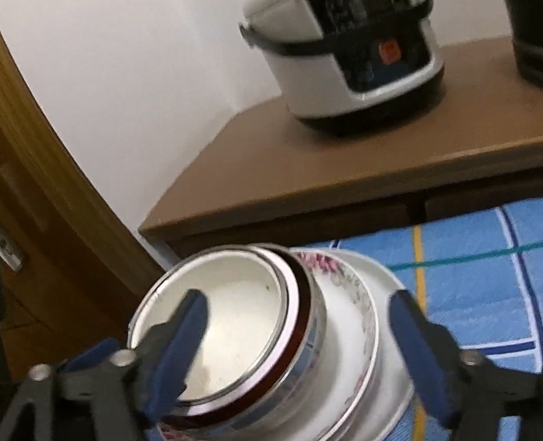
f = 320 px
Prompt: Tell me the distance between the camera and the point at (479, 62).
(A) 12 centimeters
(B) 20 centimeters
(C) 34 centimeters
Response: C

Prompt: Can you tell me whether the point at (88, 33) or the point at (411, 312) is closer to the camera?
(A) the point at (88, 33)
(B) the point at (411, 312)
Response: B

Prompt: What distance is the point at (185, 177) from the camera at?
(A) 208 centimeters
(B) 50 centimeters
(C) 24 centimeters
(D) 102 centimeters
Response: B

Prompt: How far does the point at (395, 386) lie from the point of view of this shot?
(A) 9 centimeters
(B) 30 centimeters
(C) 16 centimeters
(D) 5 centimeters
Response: C

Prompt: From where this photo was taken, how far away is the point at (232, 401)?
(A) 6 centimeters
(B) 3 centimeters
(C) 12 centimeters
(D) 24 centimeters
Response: C

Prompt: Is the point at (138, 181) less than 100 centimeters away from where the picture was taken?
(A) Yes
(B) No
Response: A

